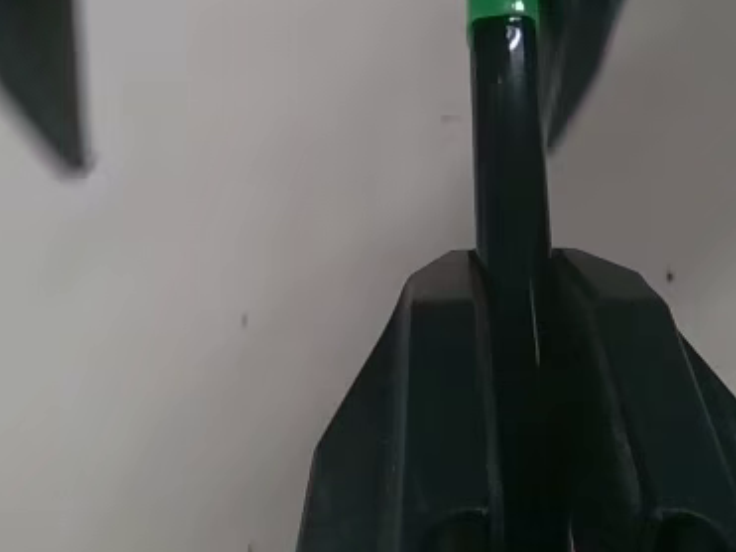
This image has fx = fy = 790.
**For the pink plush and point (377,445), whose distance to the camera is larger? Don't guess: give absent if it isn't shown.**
absent

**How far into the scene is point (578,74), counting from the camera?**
about 10.6 cm

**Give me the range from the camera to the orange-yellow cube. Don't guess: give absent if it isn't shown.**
absent

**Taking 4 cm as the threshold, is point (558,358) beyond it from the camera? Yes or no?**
yes

